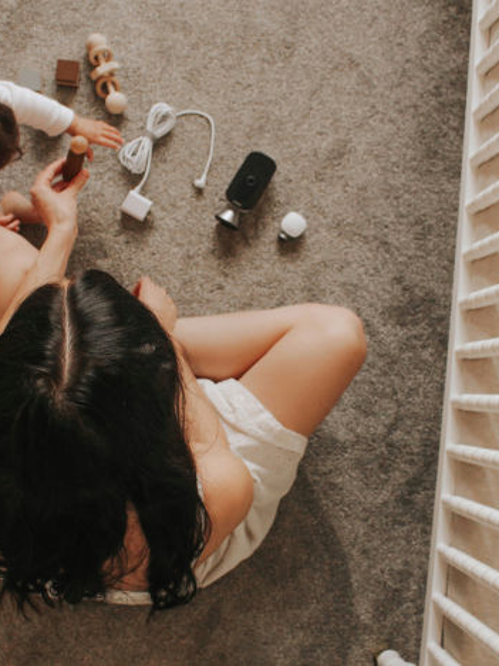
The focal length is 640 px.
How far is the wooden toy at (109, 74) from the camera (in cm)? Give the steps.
Opposite edges: (94, 33), (116, 116)
Physical size ≈ 16.5 cm
Apparent size = √((116 - 94)² + (116 - 33)²) = 86 px
Depth = focal length · physical size / apparent size = 640 · 16.5 / 86 = 122.8 cm
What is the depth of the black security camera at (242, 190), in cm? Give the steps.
Opposite edges: (267, 154), (223, 226)
Physical size ≈ 15.6 cm
Apparent size = √((267 - 223)² + (226 - 154)²) = 84 px
Depth = focal length · physical size / apparent size = 640 · 15.6 / 84 = 118.9 cm
